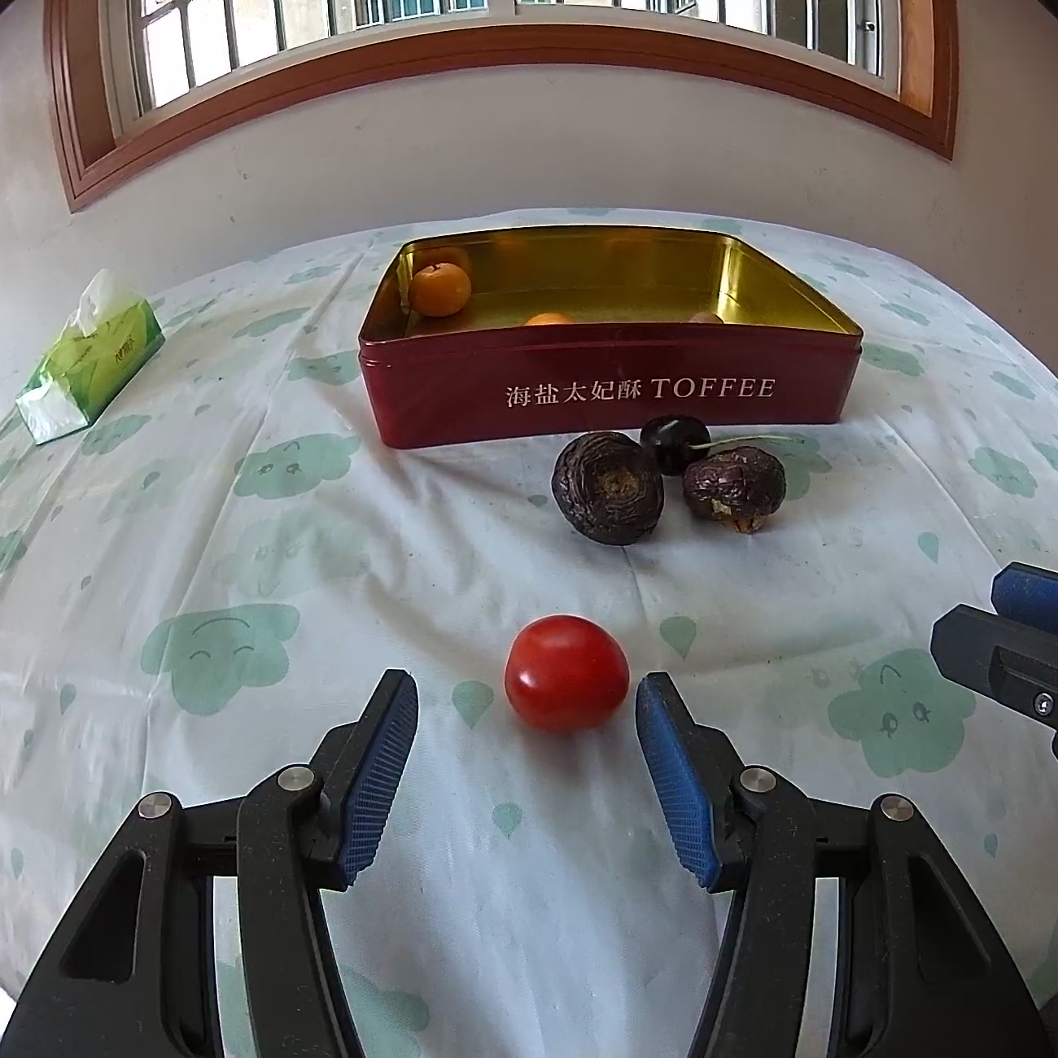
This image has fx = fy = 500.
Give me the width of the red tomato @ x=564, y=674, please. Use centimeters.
3.1 cm
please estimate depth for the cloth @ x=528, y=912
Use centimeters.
9.7 cm
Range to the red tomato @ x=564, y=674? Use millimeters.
115 mm
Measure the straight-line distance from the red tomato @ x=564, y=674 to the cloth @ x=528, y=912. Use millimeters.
61 mm
